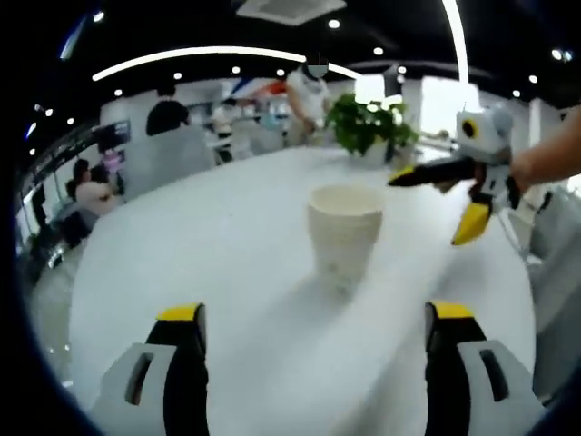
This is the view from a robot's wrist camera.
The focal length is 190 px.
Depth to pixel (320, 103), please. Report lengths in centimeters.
133 centimeters
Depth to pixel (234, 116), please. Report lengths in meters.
4.28 meters
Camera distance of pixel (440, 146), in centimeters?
245 centimeters
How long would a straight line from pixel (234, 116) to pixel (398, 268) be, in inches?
213 inches
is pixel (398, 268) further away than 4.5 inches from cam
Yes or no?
Yes
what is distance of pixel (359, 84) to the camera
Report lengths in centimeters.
481 centimeters
